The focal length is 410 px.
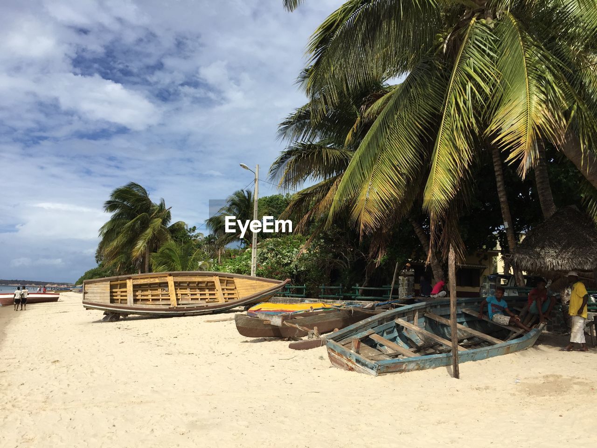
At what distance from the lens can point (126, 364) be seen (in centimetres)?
782

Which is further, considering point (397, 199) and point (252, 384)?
point (397, 199)

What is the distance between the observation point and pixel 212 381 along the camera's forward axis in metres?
6.52

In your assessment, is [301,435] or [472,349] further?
[472,349]

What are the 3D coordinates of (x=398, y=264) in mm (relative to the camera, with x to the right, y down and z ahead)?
(3545, 1429, 14617)

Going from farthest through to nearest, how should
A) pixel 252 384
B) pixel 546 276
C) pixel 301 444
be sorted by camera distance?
pixel 546 276, pixel 252 384, pixel 301 444

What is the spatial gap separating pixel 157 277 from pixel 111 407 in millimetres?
10529

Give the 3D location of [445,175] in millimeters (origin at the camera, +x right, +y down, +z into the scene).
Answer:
(2243, -736, 6289)

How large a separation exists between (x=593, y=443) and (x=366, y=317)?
630 cm

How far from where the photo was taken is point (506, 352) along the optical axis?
6.93 metres

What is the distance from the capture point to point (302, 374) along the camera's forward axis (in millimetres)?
6840

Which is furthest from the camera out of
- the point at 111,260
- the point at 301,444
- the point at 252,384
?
the point at 111,260

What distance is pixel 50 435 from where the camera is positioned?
14.4 ft

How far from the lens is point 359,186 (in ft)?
25.1

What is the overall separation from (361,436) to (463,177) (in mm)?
4745

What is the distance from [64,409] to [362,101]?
1152cm

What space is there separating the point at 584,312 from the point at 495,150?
4.35 metres

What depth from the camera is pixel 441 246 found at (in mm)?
12508

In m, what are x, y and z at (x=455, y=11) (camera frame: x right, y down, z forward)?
(3.16, -4.27, 8.31)

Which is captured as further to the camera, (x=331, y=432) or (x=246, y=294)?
(x=246, y=294)

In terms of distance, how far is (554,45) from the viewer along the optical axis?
7.50m

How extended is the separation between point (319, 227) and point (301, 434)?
1162 centimetres

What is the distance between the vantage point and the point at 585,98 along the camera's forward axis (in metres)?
7.10
